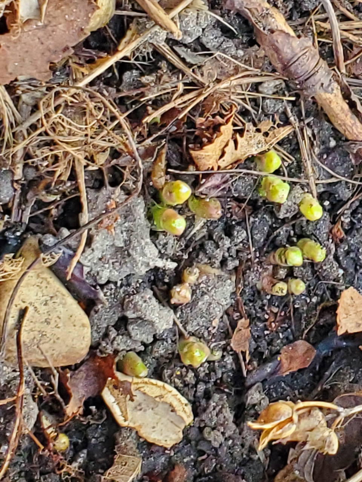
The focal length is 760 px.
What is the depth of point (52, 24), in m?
0.213
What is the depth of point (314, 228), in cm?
25.4
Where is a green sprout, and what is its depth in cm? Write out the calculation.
Location: (205, 207)
Opposite edges: (187, 201), (221, 213)
Apparent size = sqrt((221 - 187)^2 + (213 - 201)^2) = 36 px
Physical size ≈ 1.1 cm
Distance from the camera = focal length * physical size / apparent size = 760 * 1.1 / 36 = 23.2 cm
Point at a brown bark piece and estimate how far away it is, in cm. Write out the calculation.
Location: (296, 356)
Opposite edges: (278, 370), (311, 345)
Apparent size = sqrt((311 - 278)^2 + (370 - 345)^2) = 41 px
Physical size ≈ 1.4 cm
Distance from the camera = focal length * physical size / apparent size = 760 * 1.4 / 41 = 26.0 cm
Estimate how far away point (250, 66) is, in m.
0.237
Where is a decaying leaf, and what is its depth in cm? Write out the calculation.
Location: (149, 409)
Opposite edges: (105, 386), (184, 426)
Apparent size = sqrt((184 - 105)^2 + (426 - 386)^2) = 89 px
Physical size ≈ 2.9 cm
Distance from the camera = focal length * physical size / apparent size = 760 * 2.9 / 89 = 24.8 cm
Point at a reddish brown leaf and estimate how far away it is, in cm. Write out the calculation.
Location: (88, 380)
Opposite edges: (66, 414), (110, 354)
Apparent size = sqrt((110 - 66)^2 + (414 - 354)^2) = 74 px
Physical size ≈ 2.4 cm
Distance from the camera = focal length * physical size / apparent size = 760 * 2.4 / 74 = 24.6 cm
